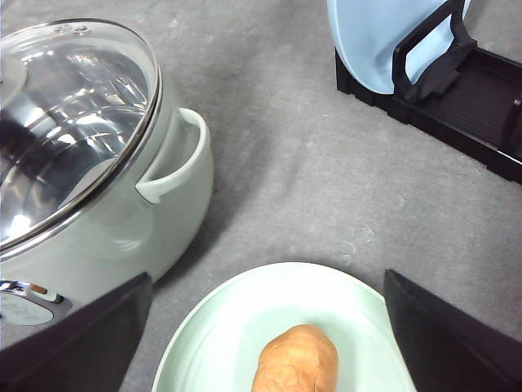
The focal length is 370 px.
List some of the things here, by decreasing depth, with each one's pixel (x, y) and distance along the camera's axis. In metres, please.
black dish rack: [469, 99]; 0.372 m
glass lid: [77, 97]; 0.372 m
light blue plate: [366, 33]; 0.347 m
light green plate: [218, 346]; 0.297 m
white pot: [145, 211]; 0.264 m
silver metal object: [21, 303]; 0.255 m
brown potato: [302, 358]; 0.234 m

